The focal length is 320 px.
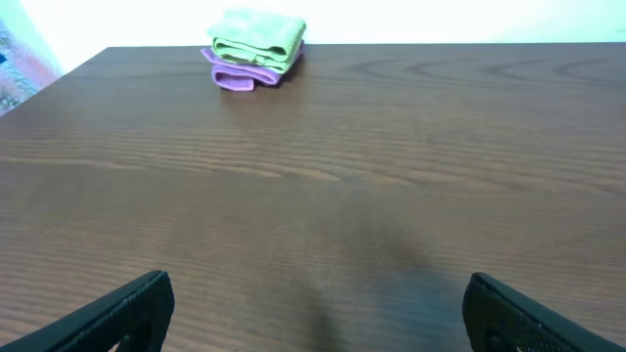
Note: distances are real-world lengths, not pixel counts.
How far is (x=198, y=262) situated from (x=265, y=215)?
0.231 feet

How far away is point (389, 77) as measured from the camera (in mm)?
474

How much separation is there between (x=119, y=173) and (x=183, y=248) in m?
0.149

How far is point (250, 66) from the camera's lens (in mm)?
455

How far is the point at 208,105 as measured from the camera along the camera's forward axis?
1.490 feet

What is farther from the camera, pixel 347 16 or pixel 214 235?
pixel 347 16

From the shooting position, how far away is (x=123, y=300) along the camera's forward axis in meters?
0.073

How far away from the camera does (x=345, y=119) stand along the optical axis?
40.1 centimetres

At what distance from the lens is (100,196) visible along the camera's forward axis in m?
0.332

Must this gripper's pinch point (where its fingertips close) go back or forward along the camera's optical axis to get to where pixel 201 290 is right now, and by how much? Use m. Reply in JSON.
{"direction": "forward", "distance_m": 0.151}

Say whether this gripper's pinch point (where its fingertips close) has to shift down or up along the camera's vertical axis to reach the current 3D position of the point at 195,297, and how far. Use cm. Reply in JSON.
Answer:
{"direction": "down", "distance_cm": 5.9}

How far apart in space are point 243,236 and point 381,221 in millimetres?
124

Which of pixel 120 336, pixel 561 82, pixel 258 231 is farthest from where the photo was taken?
pixel 561 82

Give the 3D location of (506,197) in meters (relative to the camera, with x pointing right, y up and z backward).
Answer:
(0.176, -0.019, -0.293)

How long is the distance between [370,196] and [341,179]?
0.036 meters

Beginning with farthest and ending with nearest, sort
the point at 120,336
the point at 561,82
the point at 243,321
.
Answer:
the point at 561,82 → the point at 243,321 → the point at 120,336

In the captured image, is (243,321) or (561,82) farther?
(561,82)

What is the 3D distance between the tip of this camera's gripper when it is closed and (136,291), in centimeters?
4.7

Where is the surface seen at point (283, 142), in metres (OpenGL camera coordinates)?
(-0.039, 0.041, -0.378)

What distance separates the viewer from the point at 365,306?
0.229 meters

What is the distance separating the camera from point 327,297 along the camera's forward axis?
23.5 centimetres

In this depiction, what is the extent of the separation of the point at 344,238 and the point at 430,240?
0.072 metres

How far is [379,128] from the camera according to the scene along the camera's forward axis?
384 mm

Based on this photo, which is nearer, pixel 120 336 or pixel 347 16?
pixel 120 336

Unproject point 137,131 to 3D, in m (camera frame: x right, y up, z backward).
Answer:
(-0.235, 0.059, -0.416)

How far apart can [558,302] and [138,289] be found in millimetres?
264

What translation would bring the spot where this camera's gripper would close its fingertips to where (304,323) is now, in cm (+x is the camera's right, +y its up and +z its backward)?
(-0.7, -7.0, -12.8)
